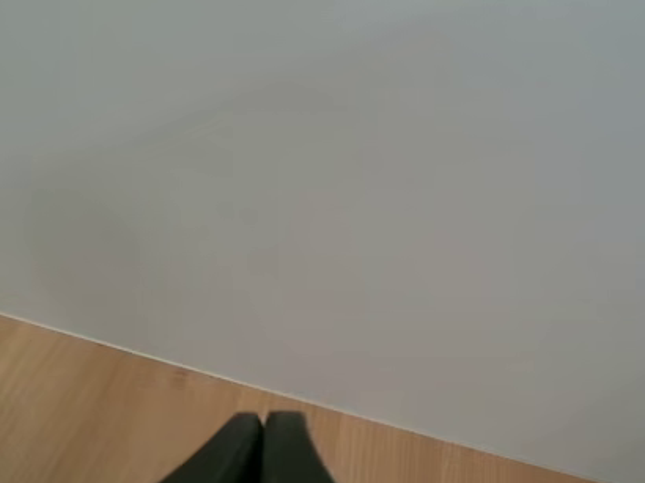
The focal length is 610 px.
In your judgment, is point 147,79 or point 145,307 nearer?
point 147,79

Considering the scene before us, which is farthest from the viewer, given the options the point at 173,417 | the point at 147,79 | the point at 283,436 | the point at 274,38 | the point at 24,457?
the point at 173,417

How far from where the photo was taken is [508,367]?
41.8 centimetres

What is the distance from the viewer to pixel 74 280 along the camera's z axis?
17.51 inches

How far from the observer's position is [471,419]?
45.6 centimetres

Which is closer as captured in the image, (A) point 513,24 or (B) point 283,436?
(B) point 283,436

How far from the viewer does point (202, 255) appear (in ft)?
1.335

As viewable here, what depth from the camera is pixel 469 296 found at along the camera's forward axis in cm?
38.7

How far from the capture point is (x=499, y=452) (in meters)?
0.473

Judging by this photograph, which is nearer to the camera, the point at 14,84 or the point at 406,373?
the point at 14,84

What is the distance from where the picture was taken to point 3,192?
0.406 m

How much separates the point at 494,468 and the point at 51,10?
0.429 meters

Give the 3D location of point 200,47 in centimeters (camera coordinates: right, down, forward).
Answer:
(-6.3, -10.0, 32.2)

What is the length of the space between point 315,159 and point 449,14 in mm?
105

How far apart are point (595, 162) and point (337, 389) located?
0.249 m

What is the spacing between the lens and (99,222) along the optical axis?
0.406 m

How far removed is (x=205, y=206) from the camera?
383 millimetres

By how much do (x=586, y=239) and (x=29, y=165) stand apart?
34.2 centimetres

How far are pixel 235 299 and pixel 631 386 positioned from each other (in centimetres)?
28.0

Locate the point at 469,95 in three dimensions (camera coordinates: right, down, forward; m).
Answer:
(0.075, -0.074, 0.311)

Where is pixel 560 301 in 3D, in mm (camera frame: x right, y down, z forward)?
(149, 37, 376)

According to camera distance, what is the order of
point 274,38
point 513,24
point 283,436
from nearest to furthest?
1. point 283,436
2. point 513,24
3. point 274,38

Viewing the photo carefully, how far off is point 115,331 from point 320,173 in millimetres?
225
